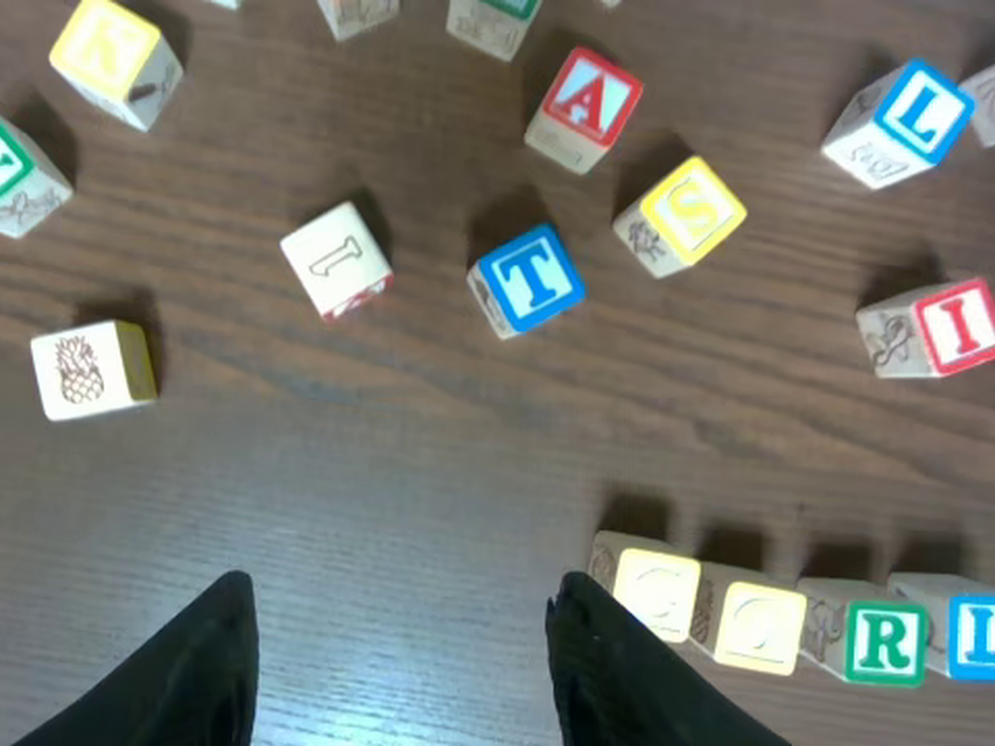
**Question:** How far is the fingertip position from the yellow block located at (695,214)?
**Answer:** 20.5 cm

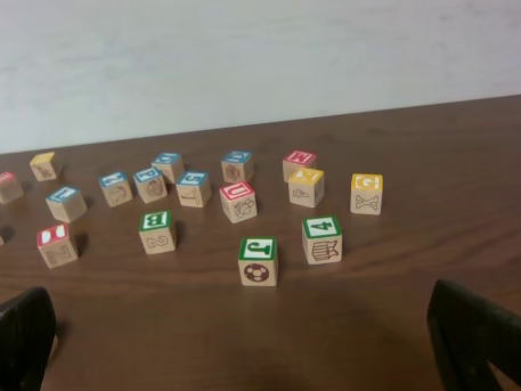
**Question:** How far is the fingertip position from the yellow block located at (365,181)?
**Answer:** 31.5 cm

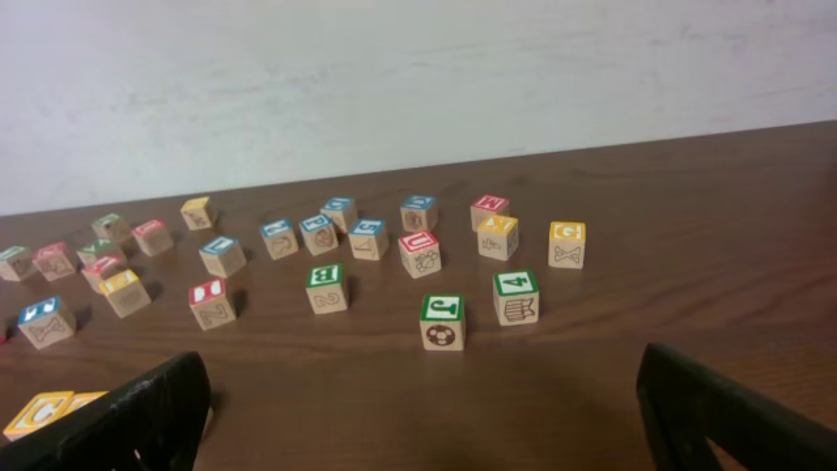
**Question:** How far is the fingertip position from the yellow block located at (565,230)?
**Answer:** 31.5 cm

